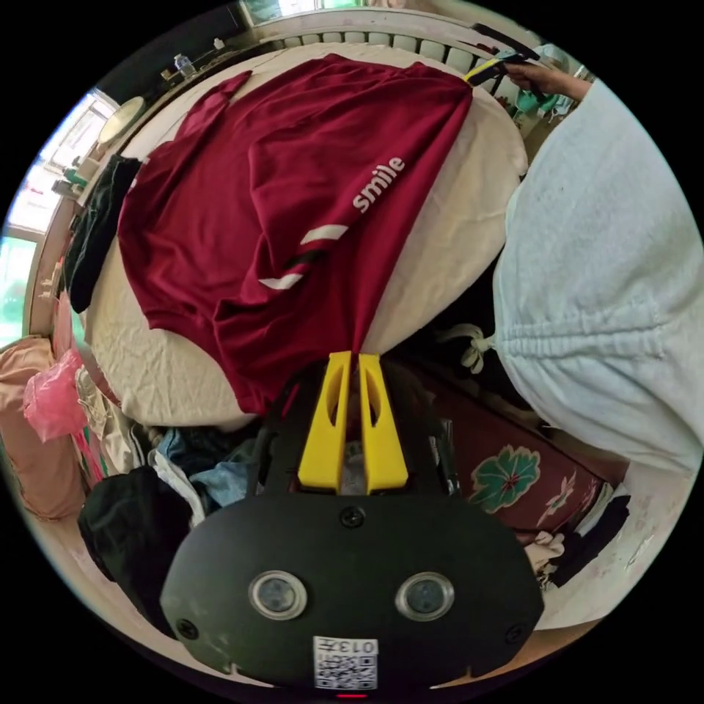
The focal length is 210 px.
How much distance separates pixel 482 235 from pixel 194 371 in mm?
344

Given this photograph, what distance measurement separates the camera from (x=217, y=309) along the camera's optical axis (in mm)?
159

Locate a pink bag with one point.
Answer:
(47,395)

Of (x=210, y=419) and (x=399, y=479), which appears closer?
(x=399, y=479)

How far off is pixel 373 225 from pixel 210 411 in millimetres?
252

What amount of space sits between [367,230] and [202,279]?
173 mm

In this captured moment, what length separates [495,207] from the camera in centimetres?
16.6

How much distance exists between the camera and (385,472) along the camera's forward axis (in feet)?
0.21

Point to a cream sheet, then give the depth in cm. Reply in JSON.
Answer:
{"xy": [455, 221], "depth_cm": 16.9}

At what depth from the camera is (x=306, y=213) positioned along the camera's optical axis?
156 millimetres

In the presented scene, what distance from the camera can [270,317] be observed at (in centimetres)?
16.4

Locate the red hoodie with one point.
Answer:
[279,170]

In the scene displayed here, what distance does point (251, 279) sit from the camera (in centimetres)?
16.0

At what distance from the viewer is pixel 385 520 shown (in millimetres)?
45

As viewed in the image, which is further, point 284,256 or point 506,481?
point 506,481

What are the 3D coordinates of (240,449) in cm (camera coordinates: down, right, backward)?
(11.7, -14.7, -22.5)

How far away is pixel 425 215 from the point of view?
169mm

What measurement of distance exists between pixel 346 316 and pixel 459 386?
0.704 feet

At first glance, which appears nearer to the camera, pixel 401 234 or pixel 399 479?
pixel 399 479

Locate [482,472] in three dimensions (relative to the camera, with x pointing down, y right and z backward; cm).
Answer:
(19.1, 21.3, -27.4)
